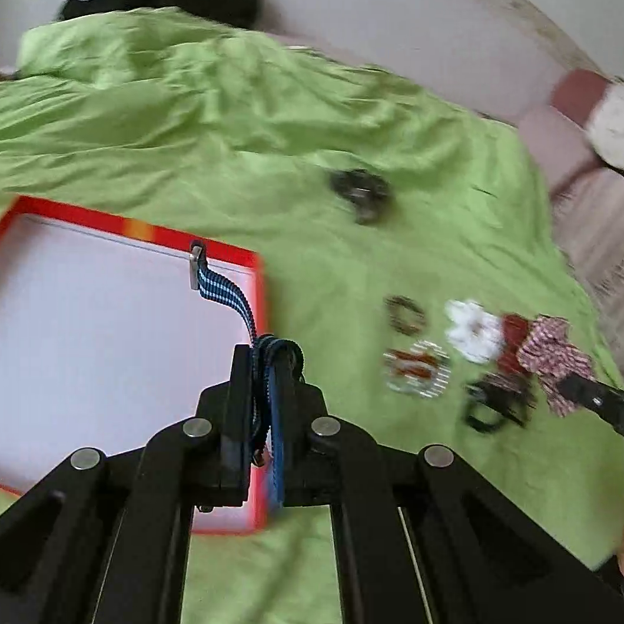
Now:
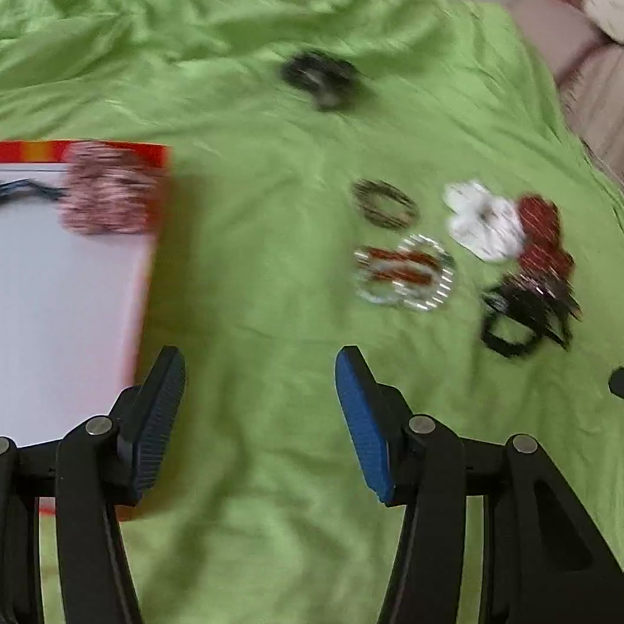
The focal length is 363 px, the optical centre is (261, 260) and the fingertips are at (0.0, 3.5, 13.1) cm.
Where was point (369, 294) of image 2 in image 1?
[391, 384]
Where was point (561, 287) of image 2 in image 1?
[524, 383]
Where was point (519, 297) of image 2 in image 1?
[492, 390]
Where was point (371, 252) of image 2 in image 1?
[395, 353]
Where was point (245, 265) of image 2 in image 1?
[312, 360]
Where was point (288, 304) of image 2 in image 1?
[340, 390]
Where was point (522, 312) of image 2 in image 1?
[494, 401]
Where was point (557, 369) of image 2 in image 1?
[515, 443]
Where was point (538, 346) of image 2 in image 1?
[503, 426]
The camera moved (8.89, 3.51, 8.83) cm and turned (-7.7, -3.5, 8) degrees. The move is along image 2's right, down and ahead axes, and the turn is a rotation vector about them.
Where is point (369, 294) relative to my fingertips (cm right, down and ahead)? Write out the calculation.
Match in image 1: (391, 384)
Lens distortion: too large to triangulate
Depth by eye: about 24.8 cm
Right of the camera: about 7.6 cm
Down from the camera: about 2.4 cm
Offset = (right, down, depth) - fingertips = (7.6, 2.4, 24.8) - (0.0, 3.5, 13.1) = (7.6, -1.1, 11.7) cm
Between the fingers? no
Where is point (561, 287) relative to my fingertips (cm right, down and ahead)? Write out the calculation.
Match in image 1: (524, 383)
Lens distortion: too large to triangulate
Depth by eye: about 22.0 cm
Right of the camera: about 24.5 cm
Down from the camera: about 2.2 cm
Offset = (right, down, depth) - fingertips = (24.5, 2.2, 22.0) - (0.0, 3.5, 13.1) = (24.5, -1.3, 8.9) cm
Between the fingers? no
